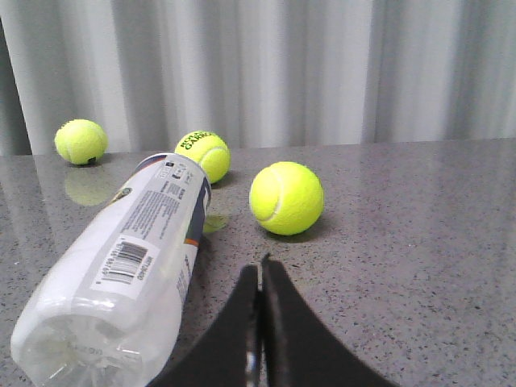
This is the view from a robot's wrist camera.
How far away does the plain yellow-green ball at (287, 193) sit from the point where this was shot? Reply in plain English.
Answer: Roughly 33.4 cm from the viewpoint.
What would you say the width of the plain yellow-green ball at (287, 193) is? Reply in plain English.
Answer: Around 6.6 cm across.
